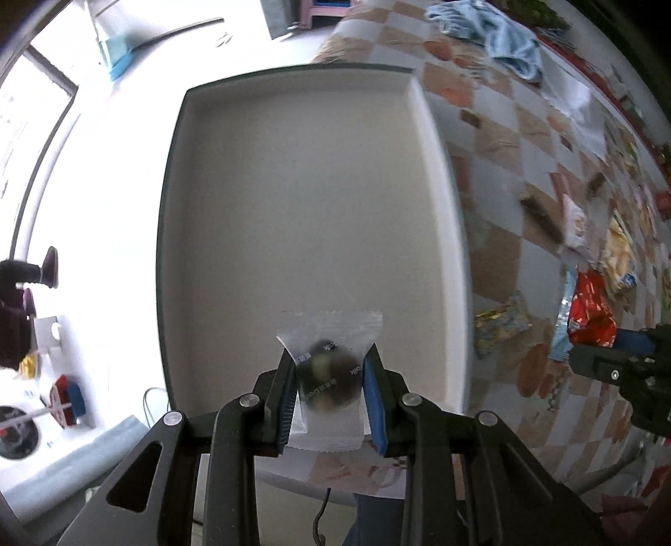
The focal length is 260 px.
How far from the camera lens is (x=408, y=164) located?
0.20 meters

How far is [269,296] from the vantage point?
0.635 ft

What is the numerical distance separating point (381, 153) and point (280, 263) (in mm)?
128

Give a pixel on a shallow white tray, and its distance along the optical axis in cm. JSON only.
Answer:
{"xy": [302, 188], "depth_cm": 19.8}

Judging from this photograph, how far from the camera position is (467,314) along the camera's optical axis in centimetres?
17.4

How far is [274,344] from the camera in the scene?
0.19 meters

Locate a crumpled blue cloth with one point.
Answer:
(499,38)

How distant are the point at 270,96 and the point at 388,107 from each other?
0.387 feet

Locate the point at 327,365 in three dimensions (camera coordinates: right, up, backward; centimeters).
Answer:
(-0.3, -3.5, -10.9)

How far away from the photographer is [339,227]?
7.74 inches

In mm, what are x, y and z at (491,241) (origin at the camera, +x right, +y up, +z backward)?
(147, 41, -205)

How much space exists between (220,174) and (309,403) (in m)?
0.20

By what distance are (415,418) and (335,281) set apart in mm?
137

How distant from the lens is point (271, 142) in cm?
20.1

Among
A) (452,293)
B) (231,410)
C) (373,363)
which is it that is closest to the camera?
(231,410)

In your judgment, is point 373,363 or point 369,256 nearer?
point 373,363

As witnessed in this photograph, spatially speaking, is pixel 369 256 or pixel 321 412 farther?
pixel 369 256

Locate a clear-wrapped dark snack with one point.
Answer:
(331, 378)

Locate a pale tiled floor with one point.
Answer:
[125,104]

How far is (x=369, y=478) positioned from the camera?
182 mm

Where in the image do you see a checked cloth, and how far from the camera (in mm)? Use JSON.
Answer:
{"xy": [494, 139], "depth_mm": 216}

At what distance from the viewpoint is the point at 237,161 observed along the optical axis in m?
0.20
